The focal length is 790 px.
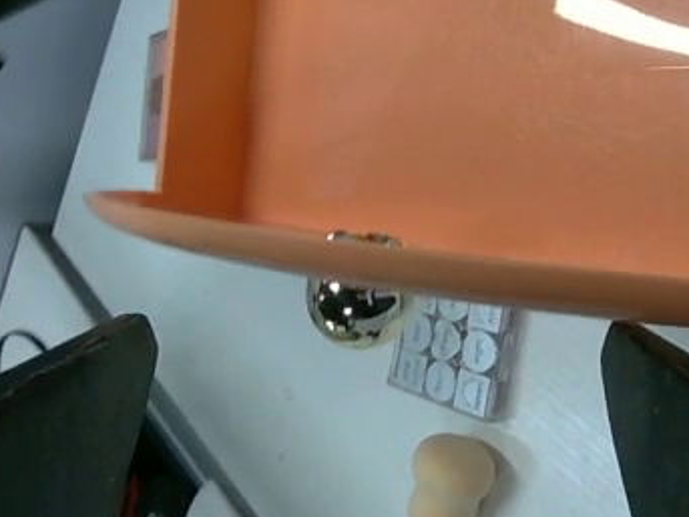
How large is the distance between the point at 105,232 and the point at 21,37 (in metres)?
0.202

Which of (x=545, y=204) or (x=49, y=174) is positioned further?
(x=49, y=174)

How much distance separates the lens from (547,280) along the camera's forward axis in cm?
9.8

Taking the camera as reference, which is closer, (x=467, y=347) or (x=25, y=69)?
(x=467, y=347)

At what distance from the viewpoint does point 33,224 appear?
0.821 m

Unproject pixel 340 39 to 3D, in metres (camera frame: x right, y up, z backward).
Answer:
(-0.001, 0.060, -0.214)

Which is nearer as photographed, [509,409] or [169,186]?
[169,186]

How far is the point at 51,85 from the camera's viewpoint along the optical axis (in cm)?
77.3

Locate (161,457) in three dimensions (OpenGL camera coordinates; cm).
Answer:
(-13.2, -14.4, -58.7)

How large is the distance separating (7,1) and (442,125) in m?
0.236

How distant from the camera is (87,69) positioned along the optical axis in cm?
78.4

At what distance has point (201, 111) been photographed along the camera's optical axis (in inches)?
9.27

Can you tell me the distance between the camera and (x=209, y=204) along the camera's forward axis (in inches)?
9.39

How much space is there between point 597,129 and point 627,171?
0.037ft

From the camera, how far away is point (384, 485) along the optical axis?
1.419 feet

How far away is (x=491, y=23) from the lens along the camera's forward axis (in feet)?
0.576

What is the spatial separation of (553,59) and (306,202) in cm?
8.5

